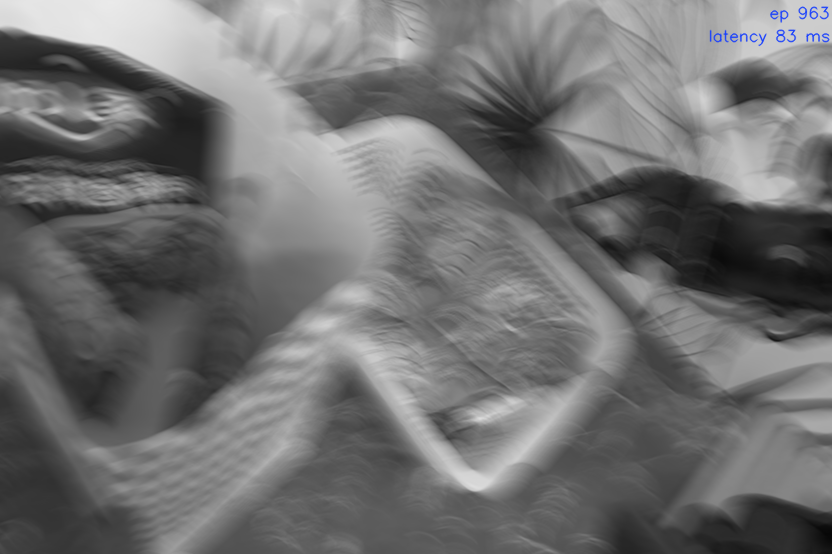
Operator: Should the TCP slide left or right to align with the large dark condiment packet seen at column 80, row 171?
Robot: Left
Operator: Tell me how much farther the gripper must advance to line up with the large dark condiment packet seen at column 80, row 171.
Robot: Approximately 0.280 m
